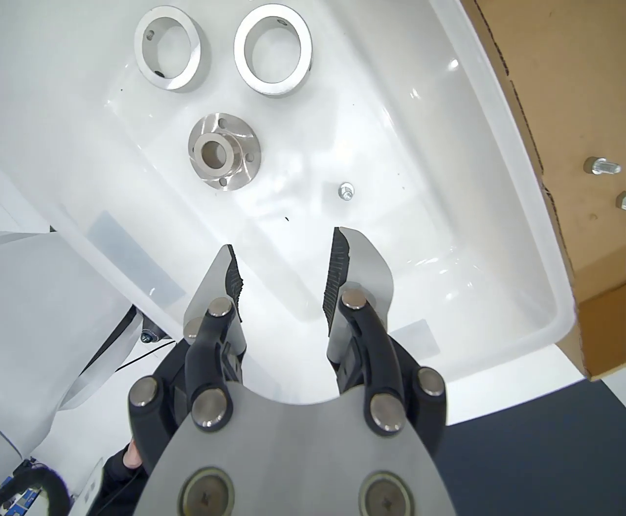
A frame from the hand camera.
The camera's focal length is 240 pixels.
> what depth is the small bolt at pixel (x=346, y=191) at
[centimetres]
Around 18.8 cm.
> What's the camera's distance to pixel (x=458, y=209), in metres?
Around 0.181 m.
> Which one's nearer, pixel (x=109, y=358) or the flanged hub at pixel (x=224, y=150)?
The flanged hub at pixel (x=224, y=150).
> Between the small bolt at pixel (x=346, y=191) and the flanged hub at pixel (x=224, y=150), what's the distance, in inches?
Around 3.8 in.
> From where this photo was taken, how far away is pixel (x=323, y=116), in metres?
Around 0.167 m.
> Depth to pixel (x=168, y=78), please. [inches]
Around 6.2 in.
